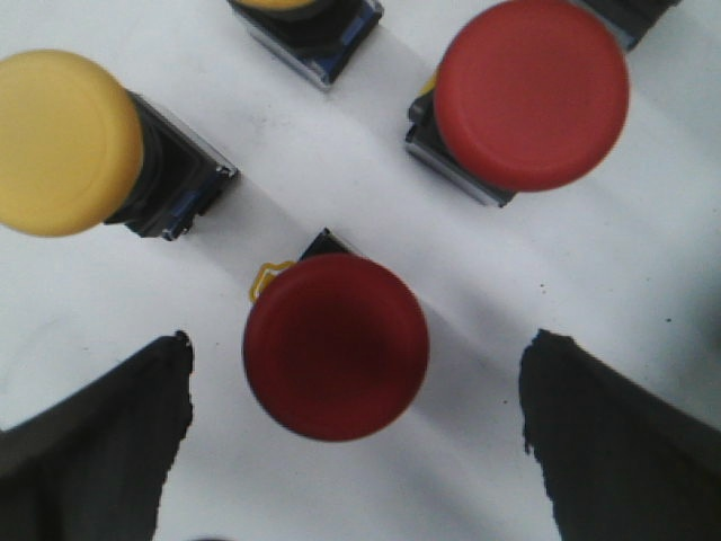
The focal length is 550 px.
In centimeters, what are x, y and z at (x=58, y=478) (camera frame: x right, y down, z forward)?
(-3.7, 2.8, 6.7)

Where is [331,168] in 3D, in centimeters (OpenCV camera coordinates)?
(-1.0, -2.6, 18.5)

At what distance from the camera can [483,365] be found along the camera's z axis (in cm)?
18.6

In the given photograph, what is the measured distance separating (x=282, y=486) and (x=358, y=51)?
0.15m

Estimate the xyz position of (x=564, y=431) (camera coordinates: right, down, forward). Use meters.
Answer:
(0.037, 0.034, 0.101)

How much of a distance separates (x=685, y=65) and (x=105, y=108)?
0.17 metres

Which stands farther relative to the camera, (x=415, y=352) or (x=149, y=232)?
(x=149, y=232)

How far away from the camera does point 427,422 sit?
0.616 ft

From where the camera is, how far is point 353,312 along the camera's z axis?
11.2 cm

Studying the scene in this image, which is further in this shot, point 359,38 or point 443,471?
point 443,471

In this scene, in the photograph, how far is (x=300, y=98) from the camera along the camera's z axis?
7.26 inches

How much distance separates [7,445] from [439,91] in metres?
0.09

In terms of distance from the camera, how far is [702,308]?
18.4 cm

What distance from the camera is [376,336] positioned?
11.2cm

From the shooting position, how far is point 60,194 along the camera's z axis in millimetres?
111

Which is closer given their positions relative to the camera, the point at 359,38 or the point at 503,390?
the point at 359,38

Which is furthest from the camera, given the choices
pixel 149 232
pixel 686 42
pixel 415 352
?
pixel 686 42

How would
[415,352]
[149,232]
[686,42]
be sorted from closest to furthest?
1. [415,352]
2. [149,232]
3. [686,42]

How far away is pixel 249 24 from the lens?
166mm

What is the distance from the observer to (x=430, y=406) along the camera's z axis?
7.38 inches

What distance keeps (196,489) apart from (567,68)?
0.569 feet

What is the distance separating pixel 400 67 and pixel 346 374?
4.41 inches

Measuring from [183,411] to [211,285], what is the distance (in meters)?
0.08
